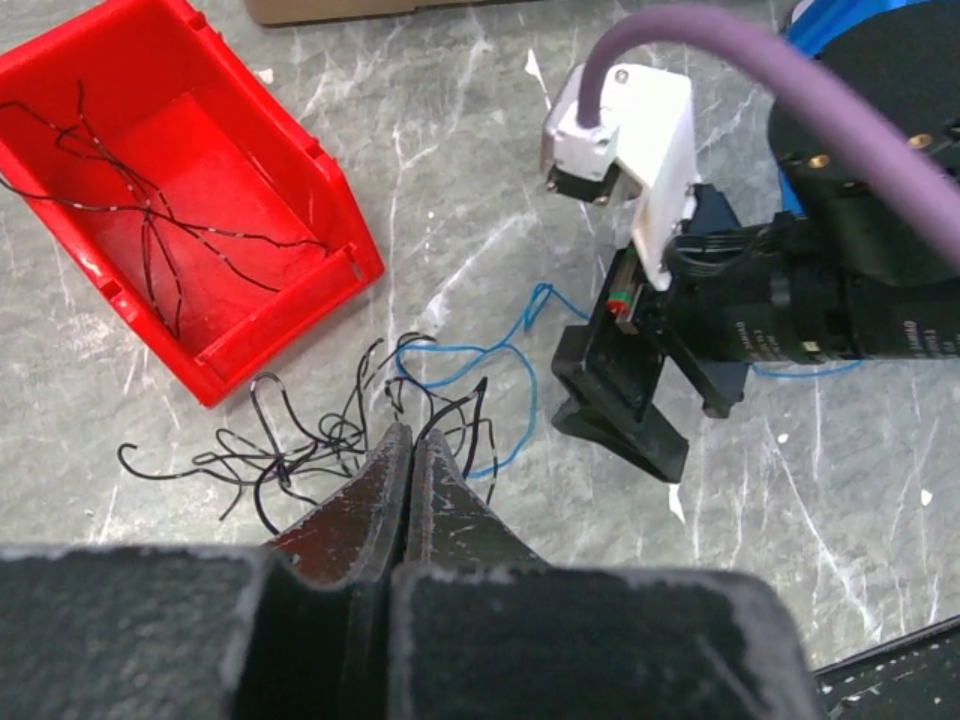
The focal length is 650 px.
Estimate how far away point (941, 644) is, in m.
0.40
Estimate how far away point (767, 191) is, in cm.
45.2
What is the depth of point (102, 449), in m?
0.34
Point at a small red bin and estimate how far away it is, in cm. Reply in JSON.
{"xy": [180, 111], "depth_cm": 38.3}
